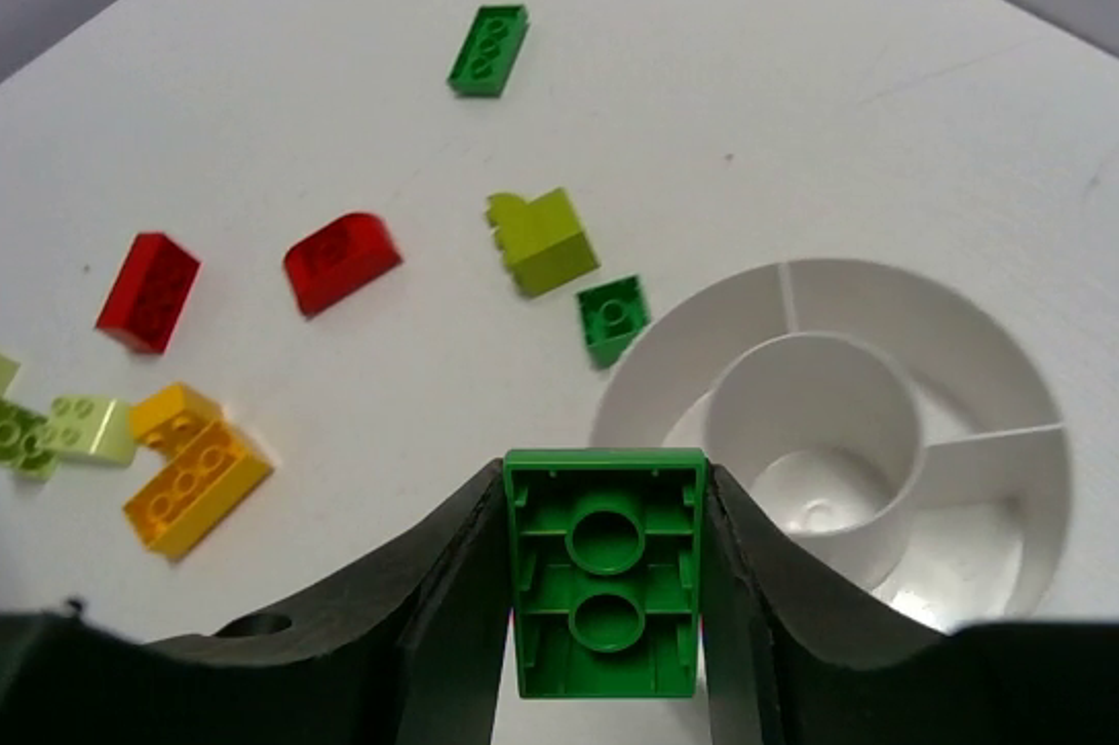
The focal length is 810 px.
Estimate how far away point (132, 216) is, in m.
0.519
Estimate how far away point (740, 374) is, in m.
0.241
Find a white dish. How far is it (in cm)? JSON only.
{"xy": [982, 505], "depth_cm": 29.6}
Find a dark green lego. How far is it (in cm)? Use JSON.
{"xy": [604, 520], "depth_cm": 13.7}
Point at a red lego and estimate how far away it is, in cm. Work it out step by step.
Position in the image: (348, 253)
Edge pixels: (291, 288), (386, 230)
Apparent span = sqrt((386 - 291)**2 + (288 - 230)**2) = 111 px
True span ~ 5.9 cm
Depth = focal length * true span / apparent span = 810 * 5.9 / 111 = 43.1 cm
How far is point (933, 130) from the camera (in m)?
0.402
